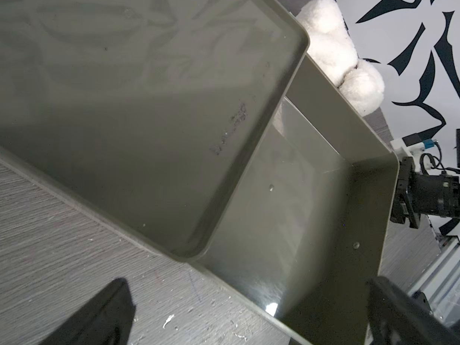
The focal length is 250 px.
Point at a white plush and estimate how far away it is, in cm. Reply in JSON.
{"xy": [332, 49], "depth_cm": 41.6}
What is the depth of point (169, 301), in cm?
30.6
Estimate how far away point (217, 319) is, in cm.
32.6
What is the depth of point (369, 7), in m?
0.682
